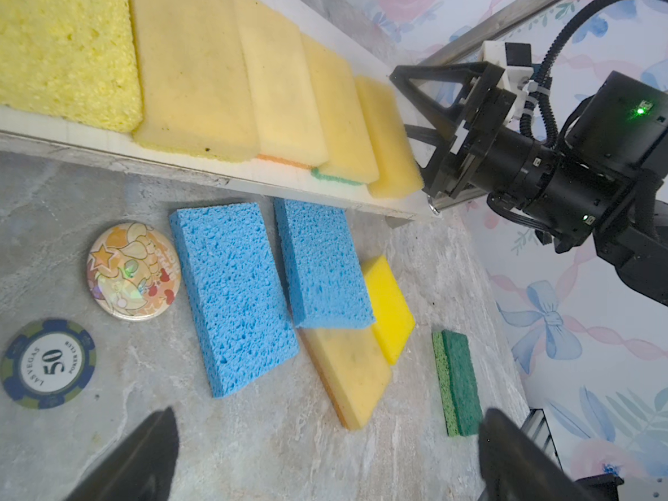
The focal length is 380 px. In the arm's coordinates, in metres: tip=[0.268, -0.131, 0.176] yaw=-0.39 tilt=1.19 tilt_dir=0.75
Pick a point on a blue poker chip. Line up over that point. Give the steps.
Blue poker chip: pixel (48, 362)
Where the gripper would land: (82, 447)
Offset right in the picture ≈ -0.027 m
Offset up in the picture ≈ 0.034 m
Picture right, in the arm's axes = (cos(yaw), sin(yaw)) = (cos(-0.39), sin(-0.39)) = (0.925, -0.380)
Picture up, in the arm's axes = (-sin(yaw), cos(yaw)) = (0.380, 0.925)
Move = offset right × picture right + offset up × picture up = -0.027 × (0.925, -0.380) + 0.034 × (0.380, 0.925) = (-0.012, 0.042) m
Target = tip + move = (0.268, -0.131) + (-0.012, 0.042) = (0.256, -0.089) m
Length of the move = √((-0.012)² + 0.042²) = 0.044 m
Already lined up (within 0.02 m)? 0.044 ≥ 0.02, so no
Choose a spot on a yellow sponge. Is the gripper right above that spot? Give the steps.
Yellow sponge: pixel (25, 32)
Where the gripper would land: (82, 447)
Offset right in the picture ≈ -0.090 m
Offset up in the picture ≈ 0.136 m
Picture right, in the arm's axes = (cos(yaw), sin(yaw)) = (cos(-0.39), sin(-0.39)) = (0.925, -0.380)
Picture up, in the arm's axes = (-sin(yaw), cos(yaw)) = (0.380, 0.925)
Move = offset right × picture right + offset up × picture up = -0.090 × (0.925, -0.380) + 0.136 × (0.380, 0.925) = (-0.032, 0.160) m
Target = tip + move = (0.268, -0.131) + (-0.032, 0.160) = (0.236, 0.029) m
Length of the move = √((-0.032)² + 0.160²) = 0.163 m
Lined up (within 0.02 m)? 0.163 ≥ 0.02, so no
